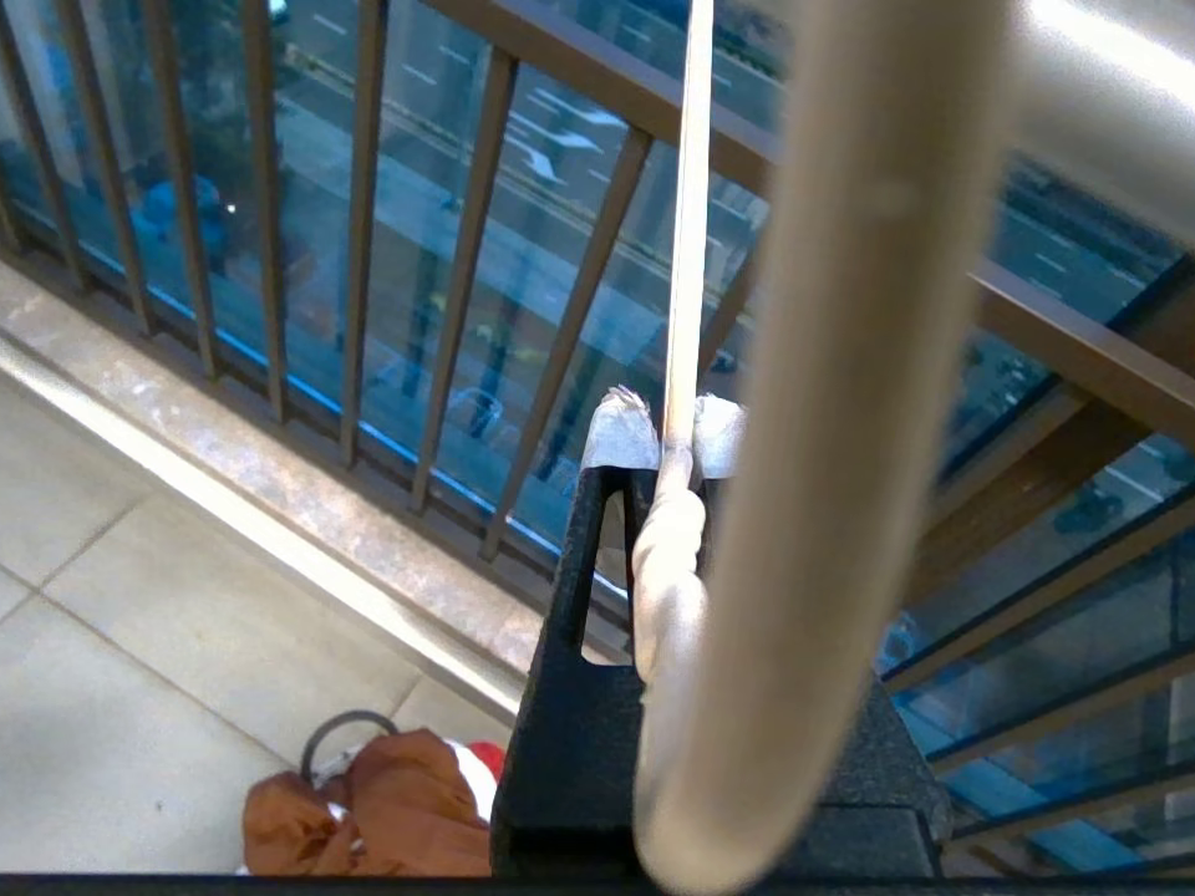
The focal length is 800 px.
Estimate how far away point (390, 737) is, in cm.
97.2
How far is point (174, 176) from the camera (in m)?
0.97
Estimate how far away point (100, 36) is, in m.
0.89
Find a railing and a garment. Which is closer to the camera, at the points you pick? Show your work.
Railing: at (1158, 549), depth ≈ 66.3 cm
Garment: at (388, 823), depth ≈ 86.3 cm
Comparison: 66.3 < 86.3
Closer: railing
